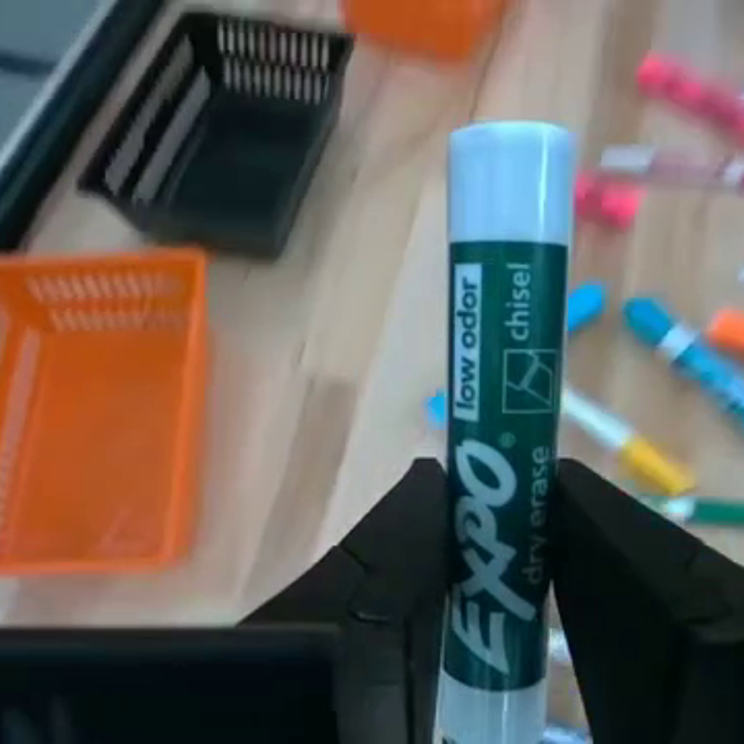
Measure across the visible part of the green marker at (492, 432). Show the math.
Actual span ~ 1.5 cm
Endpoints: (448, 432), (555, 434)
Span in the image = sqrt((555 - 448)**2 + (434 - 432)**2) = 107 px
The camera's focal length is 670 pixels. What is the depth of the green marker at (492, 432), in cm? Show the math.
Depth = focal length * actual span / span in the image = 670 * 1.5 / 107 = 9.4 cm
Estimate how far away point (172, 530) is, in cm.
26.9
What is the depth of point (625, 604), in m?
0.072
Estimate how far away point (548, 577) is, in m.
0.098
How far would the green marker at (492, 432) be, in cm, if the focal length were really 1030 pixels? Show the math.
Depth = focal length * actual span / span in the image = 1030 * 1.5 / 107 = 14.4 cm
